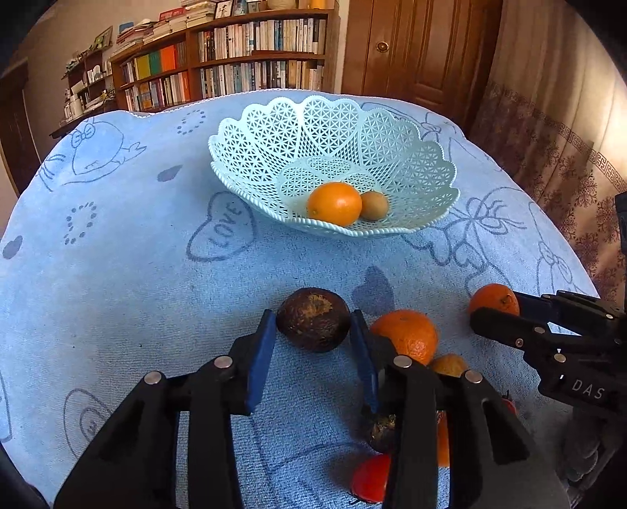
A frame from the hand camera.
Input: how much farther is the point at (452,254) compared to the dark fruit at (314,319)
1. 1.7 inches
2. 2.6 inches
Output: 2
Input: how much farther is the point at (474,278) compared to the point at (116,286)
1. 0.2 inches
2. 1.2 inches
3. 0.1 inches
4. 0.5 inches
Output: 2
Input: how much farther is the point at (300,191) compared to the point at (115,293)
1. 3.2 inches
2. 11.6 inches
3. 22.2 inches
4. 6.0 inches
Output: 1
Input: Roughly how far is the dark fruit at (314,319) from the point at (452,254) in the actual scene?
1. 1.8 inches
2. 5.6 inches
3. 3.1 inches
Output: 2
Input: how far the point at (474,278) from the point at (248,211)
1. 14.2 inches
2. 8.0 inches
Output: 2
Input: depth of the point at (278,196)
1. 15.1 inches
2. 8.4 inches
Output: 2
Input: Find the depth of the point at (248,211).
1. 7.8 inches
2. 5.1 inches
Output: 1
